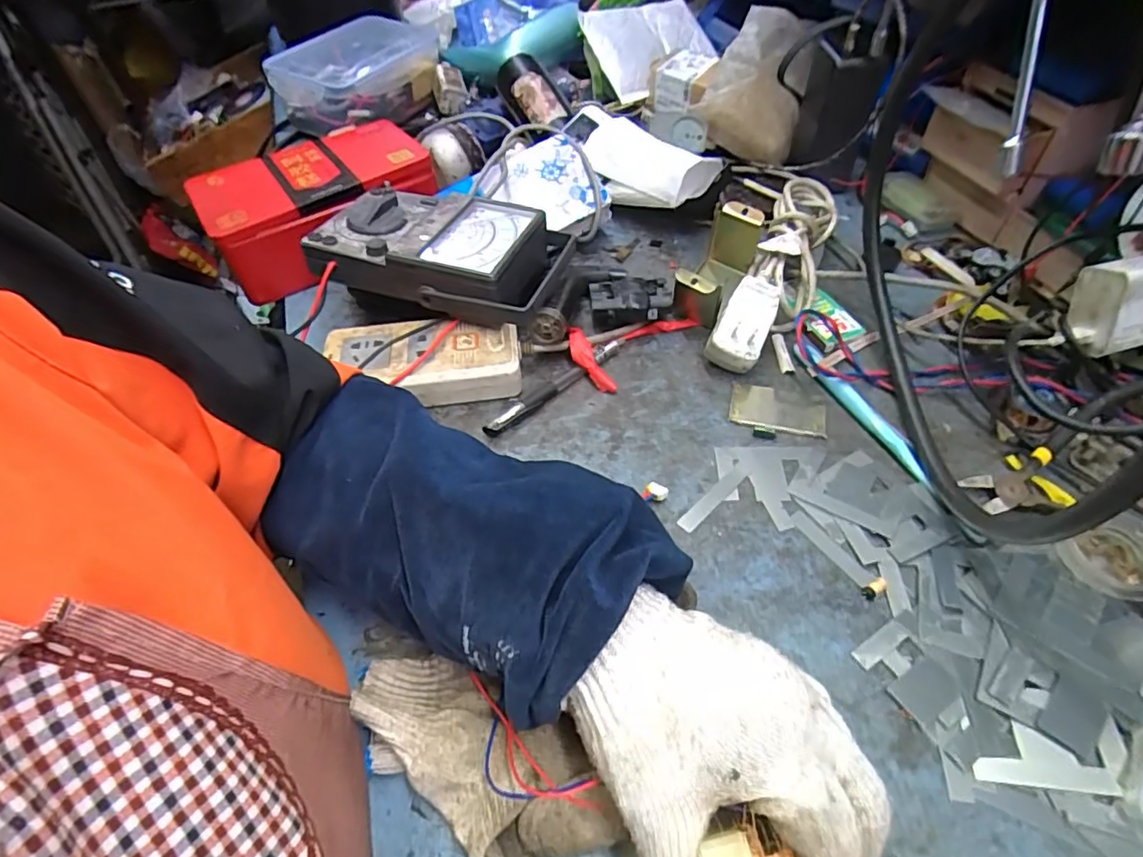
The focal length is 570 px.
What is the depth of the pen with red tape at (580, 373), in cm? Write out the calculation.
Opposite edges: (482, 432), (687, 318)
True size: about 18.2 cm
Apparent size = sqrt((687 - 482)^2 + (432 - 318)^2) = 235 px
Distance from the camera = focal length * true size / apparent size = 570 * 18.2 / 235 = 44.1 cm
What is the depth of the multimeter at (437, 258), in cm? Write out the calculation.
Opposite edges: (324, 221), (560, 280)
True size: about 19.9 cm
Apparent size = sqrt((560 - 324)^2 + (280 - 221)^2) = 243 px
Distance from the camera = focal length * true size / apparent size = 570 * 19.9 / 243 = 46.7 cm
